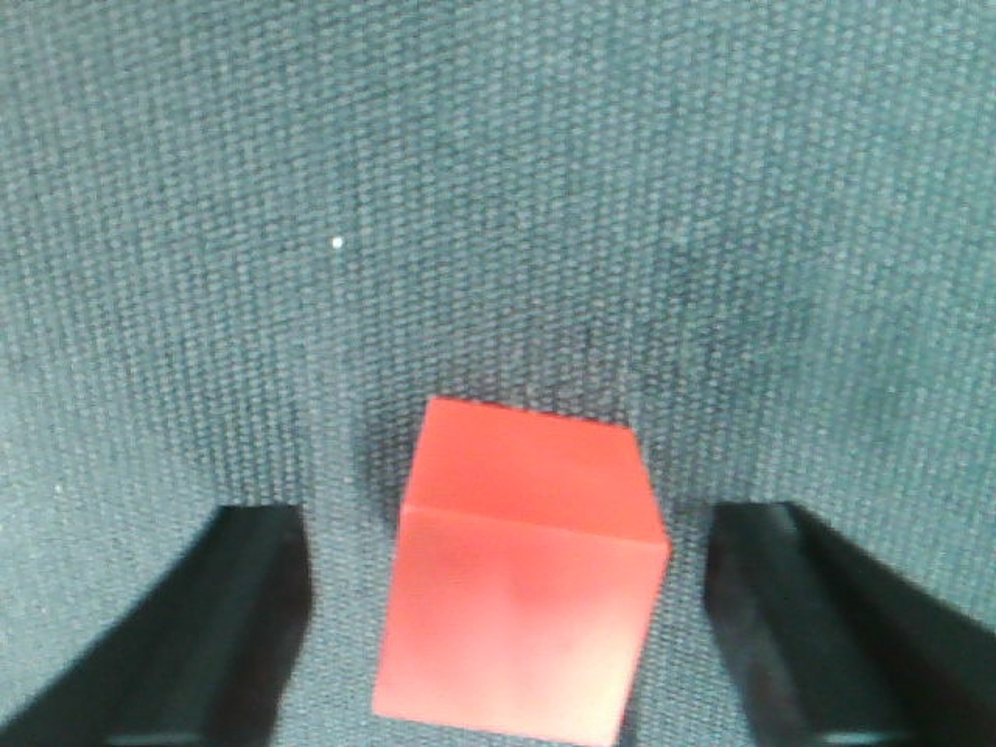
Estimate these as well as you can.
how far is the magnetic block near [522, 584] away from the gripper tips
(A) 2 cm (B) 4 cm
(A)
